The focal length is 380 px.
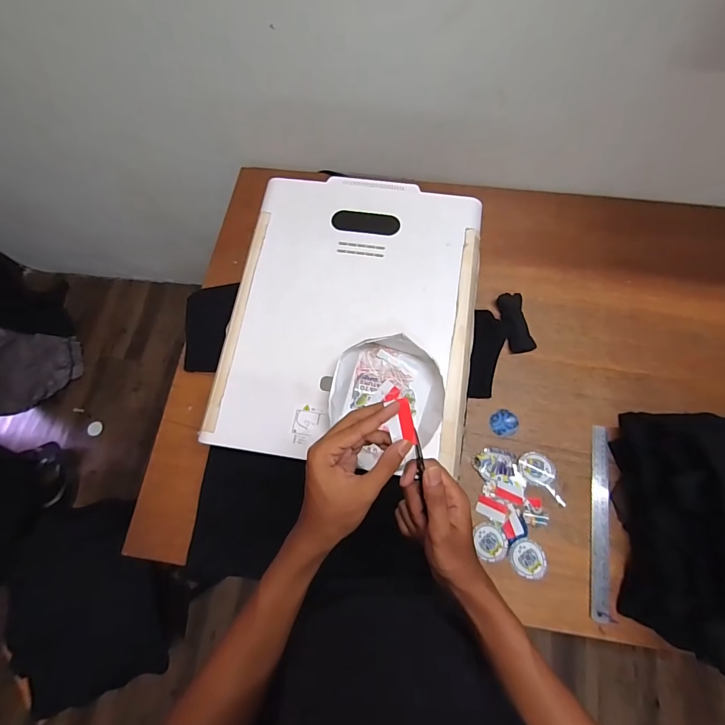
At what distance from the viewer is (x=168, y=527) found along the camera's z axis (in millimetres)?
711

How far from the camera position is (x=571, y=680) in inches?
48.91

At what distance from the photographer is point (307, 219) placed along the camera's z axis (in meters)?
0.691

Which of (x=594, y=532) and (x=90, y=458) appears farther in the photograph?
(x=90, y=458)

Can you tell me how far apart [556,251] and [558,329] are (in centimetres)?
19.5

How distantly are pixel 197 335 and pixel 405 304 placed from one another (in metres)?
0.464

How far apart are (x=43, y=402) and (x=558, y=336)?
200.4 centimetres

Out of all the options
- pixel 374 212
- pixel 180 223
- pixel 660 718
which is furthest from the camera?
pixel 180 223

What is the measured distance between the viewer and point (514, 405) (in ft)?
2.491

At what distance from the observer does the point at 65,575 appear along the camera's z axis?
889mm

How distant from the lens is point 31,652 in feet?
2.782

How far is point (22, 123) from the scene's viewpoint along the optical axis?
4.824 feet

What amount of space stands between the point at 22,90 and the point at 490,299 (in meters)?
1.853

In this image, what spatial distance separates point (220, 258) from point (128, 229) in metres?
1.226

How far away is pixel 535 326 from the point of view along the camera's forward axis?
78.6cm

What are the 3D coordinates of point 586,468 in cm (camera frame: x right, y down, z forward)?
(41.6, 19.7, 70.5)

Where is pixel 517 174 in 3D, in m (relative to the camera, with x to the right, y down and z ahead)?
(0.429, -0.523, 1.054)

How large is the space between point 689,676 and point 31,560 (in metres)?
1.978

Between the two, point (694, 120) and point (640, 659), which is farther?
point (640, 659)

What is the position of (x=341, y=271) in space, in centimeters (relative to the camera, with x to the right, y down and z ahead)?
(-3.7, -15.8, 66.2)

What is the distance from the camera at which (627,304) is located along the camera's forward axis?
78.8 cm

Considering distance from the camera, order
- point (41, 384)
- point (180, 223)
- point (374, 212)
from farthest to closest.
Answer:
point (180, 223) → point (41, 384) → point (374, 212)

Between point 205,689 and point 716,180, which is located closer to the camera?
point 205,689
